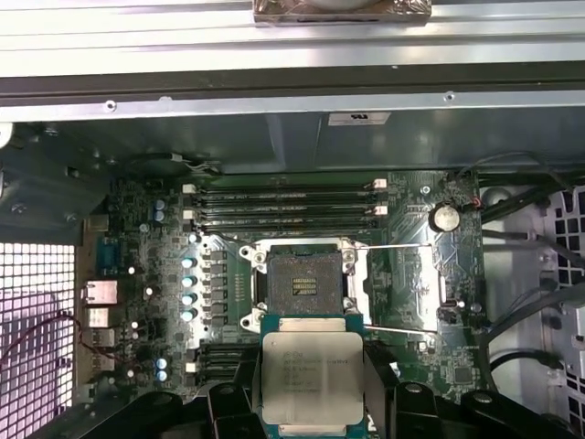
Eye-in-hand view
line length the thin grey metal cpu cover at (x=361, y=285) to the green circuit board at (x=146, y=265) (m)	0.172
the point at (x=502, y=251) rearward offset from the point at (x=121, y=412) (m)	0.202
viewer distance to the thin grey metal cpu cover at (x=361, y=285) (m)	0.283
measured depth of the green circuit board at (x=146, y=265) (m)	0.292
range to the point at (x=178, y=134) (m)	0.206
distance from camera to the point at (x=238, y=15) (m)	0.328
